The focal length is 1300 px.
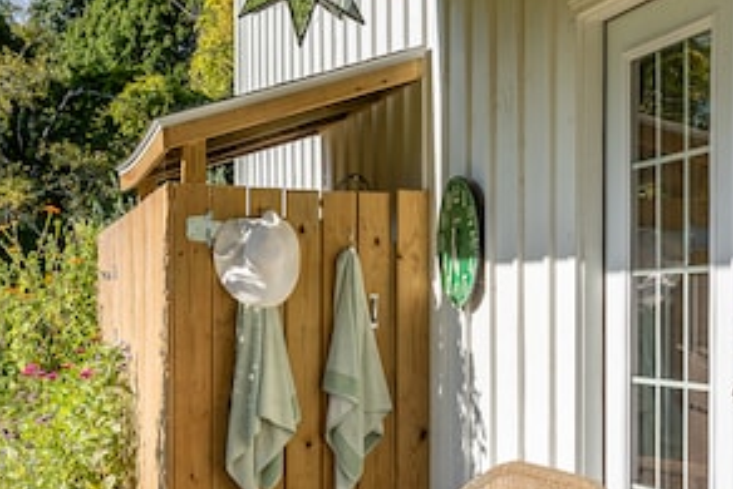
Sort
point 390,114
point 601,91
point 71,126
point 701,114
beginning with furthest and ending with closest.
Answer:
point 71,126 > point 390,114 > point 601,91 > point 701,114

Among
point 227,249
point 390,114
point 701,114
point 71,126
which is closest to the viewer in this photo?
point 701,114

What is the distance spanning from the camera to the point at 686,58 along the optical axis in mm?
3853

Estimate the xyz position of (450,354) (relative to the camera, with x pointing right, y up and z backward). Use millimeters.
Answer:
(360, -473, -5588)

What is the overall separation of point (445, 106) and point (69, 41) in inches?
716

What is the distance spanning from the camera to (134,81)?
2060cm

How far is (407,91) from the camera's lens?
20.7 ft

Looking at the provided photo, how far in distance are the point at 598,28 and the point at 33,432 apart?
3.43 meters

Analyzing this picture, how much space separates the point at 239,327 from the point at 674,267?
2201 millimetres

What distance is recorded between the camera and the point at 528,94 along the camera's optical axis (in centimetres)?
486

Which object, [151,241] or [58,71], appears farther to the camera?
[58,71]

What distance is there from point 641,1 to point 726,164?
0.82m

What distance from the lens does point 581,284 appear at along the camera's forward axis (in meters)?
4.34

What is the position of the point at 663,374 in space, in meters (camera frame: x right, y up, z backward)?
(0.91, -0.40, -3.93)

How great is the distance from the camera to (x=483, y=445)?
518cm

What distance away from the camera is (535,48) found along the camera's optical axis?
188 inches

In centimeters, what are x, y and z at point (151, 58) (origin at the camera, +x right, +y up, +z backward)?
(-345, 300, -2217)

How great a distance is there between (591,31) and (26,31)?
17273 mm

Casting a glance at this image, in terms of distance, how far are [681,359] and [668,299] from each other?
7.9 inches

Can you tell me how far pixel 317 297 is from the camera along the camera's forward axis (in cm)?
567

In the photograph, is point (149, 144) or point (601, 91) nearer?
point (601, 91)

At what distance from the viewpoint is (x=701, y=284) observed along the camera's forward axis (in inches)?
146

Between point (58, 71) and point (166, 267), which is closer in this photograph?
point (166, 267)
